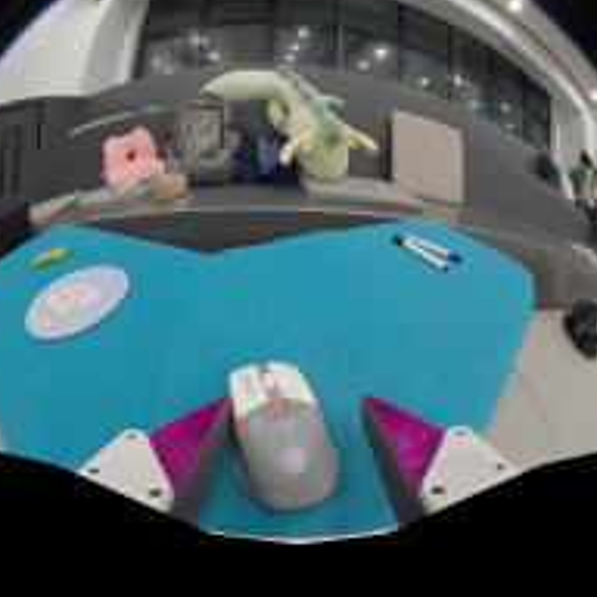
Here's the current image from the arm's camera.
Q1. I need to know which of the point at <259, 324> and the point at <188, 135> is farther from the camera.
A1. point at <188, 135>

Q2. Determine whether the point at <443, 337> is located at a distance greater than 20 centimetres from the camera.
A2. yes

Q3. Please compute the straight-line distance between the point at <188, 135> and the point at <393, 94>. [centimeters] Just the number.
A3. 151.2

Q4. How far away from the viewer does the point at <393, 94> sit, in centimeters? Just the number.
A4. 147.6

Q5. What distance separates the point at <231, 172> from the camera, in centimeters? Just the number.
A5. 106.3

